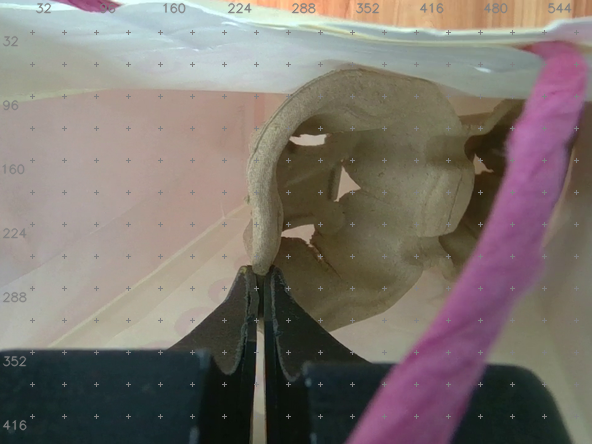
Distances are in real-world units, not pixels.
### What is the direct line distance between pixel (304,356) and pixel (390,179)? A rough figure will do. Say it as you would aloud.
Four inches

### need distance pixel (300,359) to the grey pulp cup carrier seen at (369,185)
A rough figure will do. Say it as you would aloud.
Four inches

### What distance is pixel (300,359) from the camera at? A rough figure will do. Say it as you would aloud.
Three inches

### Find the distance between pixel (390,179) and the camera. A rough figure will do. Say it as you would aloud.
Six inches

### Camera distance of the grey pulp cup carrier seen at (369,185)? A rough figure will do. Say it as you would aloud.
Six inches

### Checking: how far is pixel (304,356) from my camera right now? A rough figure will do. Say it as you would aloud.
Three inches

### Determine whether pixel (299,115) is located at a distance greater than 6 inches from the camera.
Nope

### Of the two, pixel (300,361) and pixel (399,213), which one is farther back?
Pixel (399,213)

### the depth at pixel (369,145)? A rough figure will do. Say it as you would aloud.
Six inches

